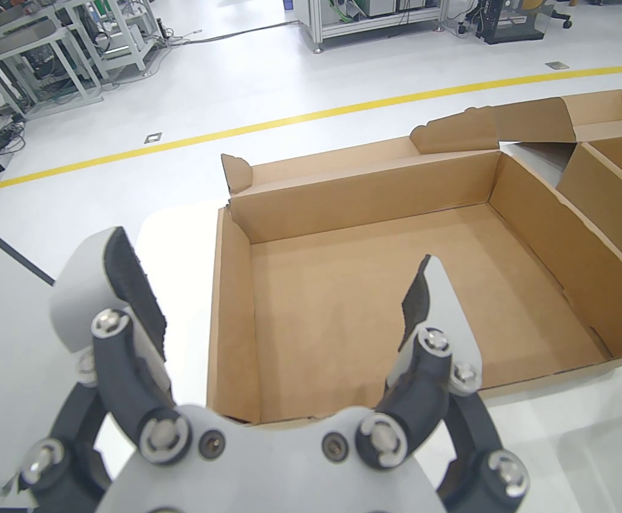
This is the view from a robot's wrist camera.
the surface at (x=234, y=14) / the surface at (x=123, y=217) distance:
13 feet
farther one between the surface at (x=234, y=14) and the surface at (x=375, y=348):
the surface at (x=234, y=14)
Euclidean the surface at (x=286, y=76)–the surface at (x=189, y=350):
9 feet
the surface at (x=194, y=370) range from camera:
1 foot
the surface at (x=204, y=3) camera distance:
14 feet
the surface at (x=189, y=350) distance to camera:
1 foot
